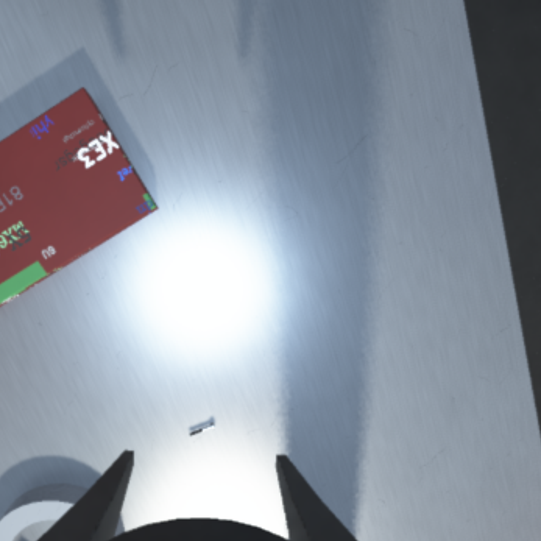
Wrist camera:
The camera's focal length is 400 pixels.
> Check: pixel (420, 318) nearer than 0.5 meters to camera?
yes
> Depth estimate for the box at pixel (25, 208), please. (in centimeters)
Maybe 27 centimeters.
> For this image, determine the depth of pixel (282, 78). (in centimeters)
31 centimeters or so.
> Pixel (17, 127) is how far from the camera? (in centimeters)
I'd estimate 28 centimeters.
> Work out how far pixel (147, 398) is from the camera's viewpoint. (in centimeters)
Its depth is about 31 centimeters.
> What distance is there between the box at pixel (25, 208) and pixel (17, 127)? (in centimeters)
About 6 centimeters apart.
